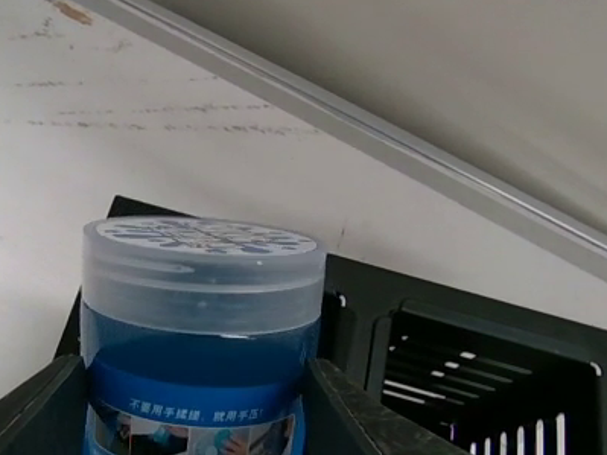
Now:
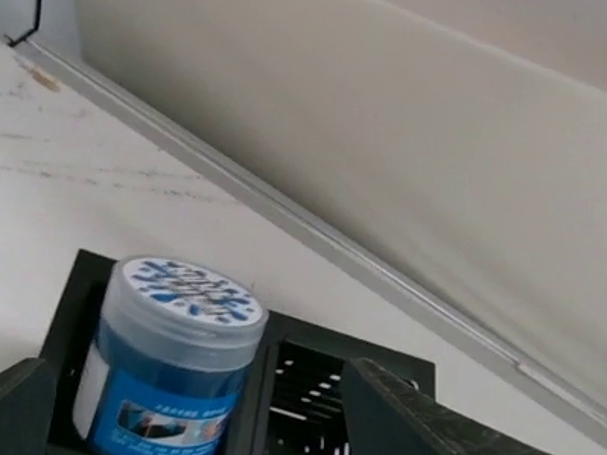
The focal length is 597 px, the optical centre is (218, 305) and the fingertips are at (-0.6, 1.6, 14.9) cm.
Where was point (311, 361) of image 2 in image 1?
[434, 336]
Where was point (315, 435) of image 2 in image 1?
[444, 424]
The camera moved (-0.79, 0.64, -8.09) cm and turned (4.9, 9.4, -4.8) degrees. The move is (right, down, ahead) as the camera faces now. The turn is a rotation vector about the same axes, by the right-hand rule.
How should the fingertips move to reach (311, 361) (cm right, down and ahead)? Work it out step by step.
Match in image 1: (434, 336)
Lens distortion: small
Corrected for the turn = (434, 336) rotated by (-4.9, -9.4, 4.8) degrees = (325, 399)
Shift in y = 399 - 361 = 38 px
Pixels from centre = 399 - 305 = 94 px
Depth = (focal length · move down - pixels from centre · move ahead) / shift = (597 · 0.64 - 94 · (-8.09)) / 38 = (382.08 - (-760.46)) / 38 = 1142.54 / 38 = 30.1 cm
Right of the camera = (x - centre x) · depth / focal length = (311 - 218) · 30.1 / 597 = 4.7 cm
Down from the camera = (y - centre y) · depth / focal length = (361 - 305) · 30.1 / 597 = 2.8 cm
From the fingertips = (right, down, depth) - fingertips = (4.7, 2.8, 30.1) - (-0.6, 1.6, 14.9) = (5.3, 1.2, 15.2) cm
Between the fingers? no
